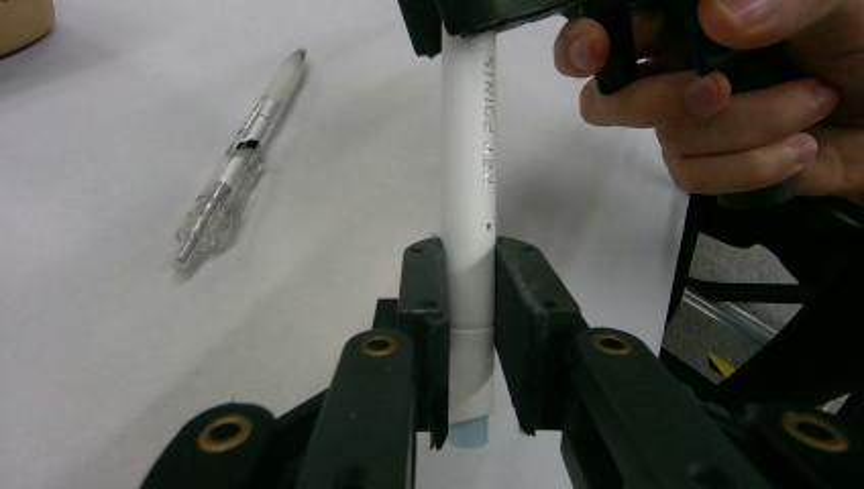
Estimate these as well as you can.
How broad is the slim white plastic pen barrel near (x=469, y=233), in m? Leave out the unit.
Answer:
0.01
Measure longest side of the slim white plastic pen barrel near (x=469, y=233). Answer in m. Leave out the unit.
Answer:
0.08
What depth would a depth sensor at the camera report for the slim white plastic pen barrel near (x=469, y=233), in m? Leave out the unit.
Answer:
0.09
